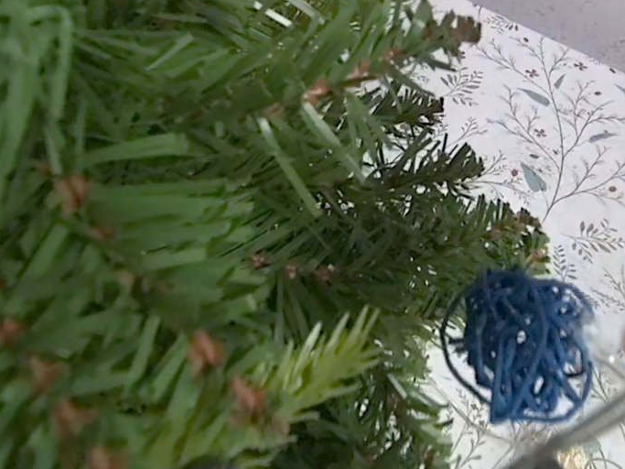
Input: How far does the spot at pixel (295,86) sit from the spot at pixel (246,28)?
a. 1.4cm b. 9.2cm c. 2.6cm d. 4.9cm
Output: a
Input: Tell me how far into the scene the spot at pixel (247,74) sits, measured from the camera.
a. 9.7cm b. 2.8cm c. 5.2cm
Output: a
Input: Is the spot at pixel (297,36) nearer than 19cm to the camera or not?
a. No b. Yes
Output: b
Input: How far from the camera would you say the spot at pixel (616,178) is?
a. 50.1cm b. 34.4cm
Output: a
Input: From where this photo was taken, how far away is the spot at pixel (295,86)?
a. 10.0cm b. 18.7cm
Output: a
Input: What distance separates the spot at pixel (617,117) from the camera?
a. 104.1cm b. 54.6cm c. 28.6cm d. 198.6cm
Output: b
